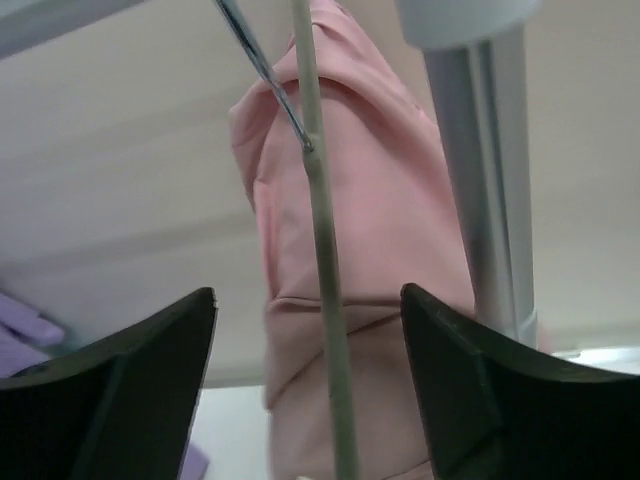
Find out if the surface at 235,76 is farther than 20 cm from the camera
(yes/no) yes
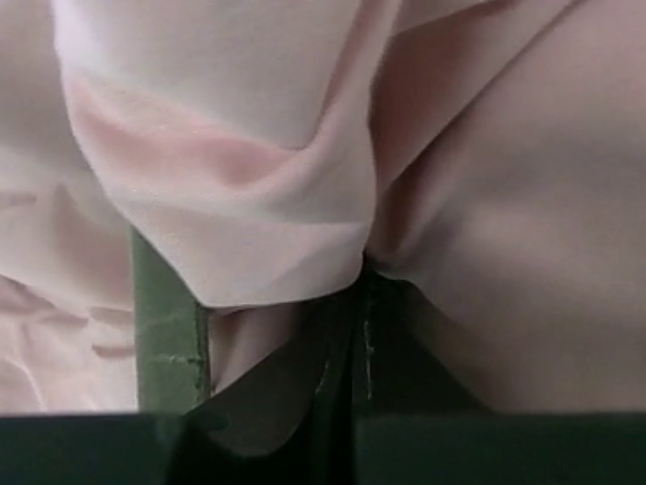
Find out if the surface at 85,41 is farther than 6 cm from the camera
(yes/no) yes
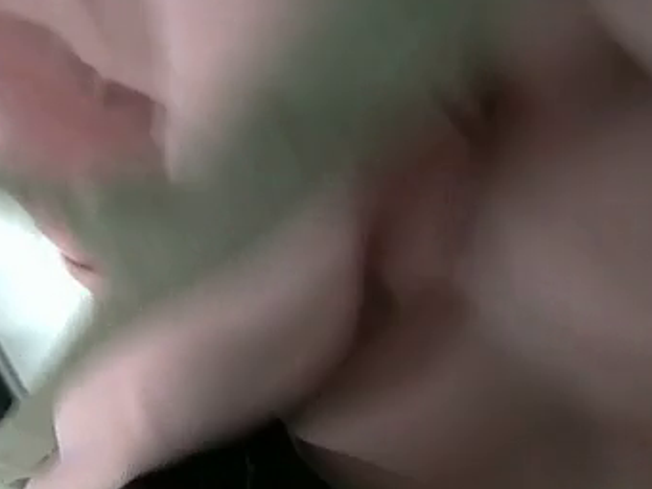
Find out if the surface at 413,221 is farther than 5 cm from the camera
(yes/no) yes
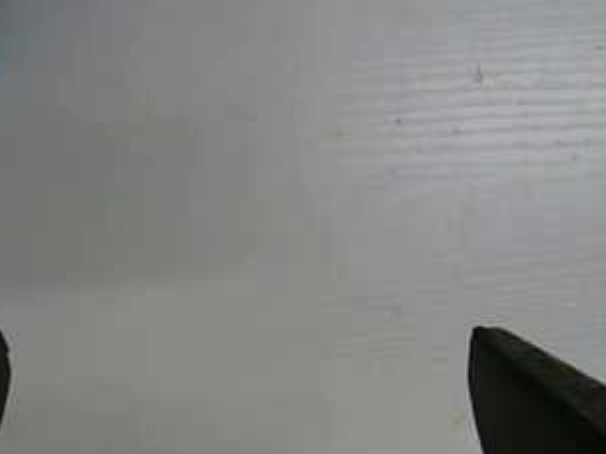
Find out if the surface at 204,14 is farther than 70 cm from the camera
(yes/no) no
